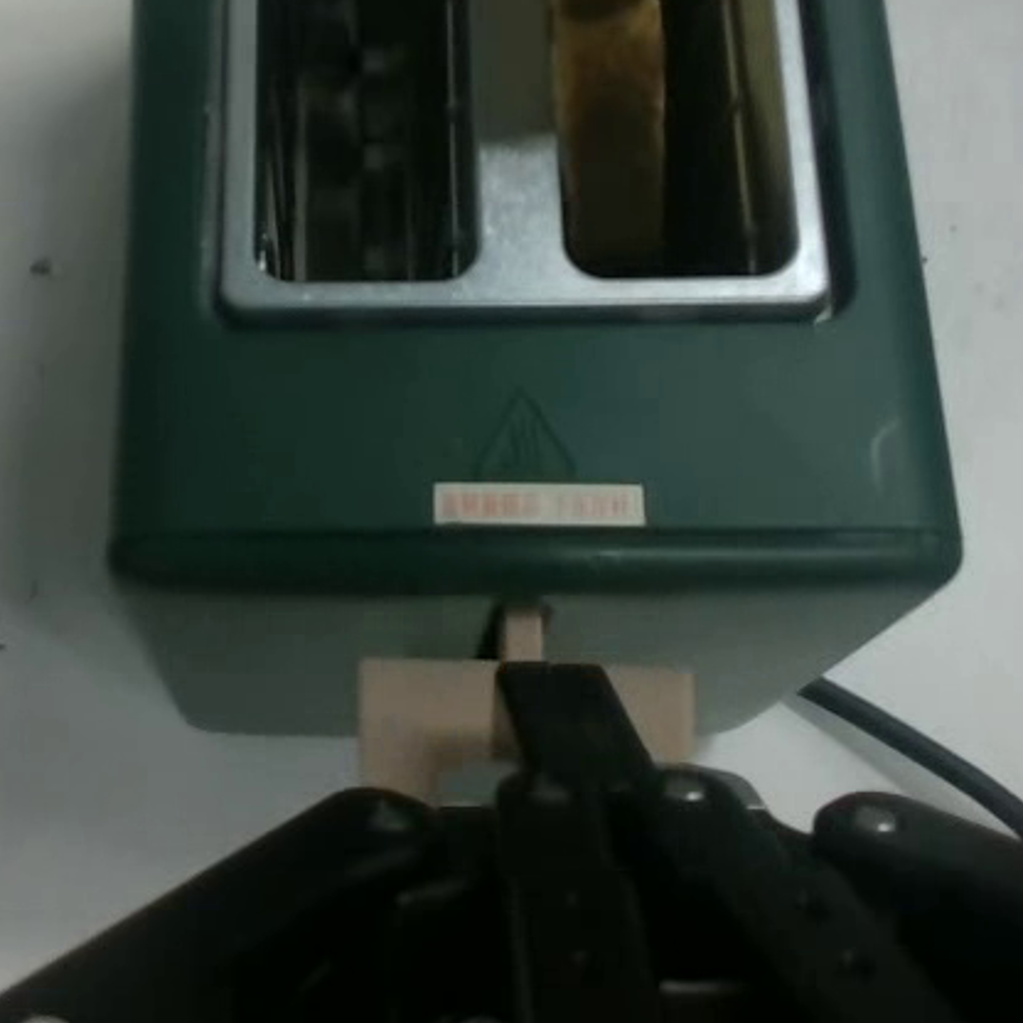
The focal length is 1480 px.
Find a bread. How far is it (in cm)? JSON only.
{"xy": [613, 60], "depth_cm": 22.5}
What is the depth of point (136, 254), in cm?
23.7
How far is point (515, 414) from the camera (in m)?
0.22
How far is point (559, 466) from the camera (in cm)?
22.1
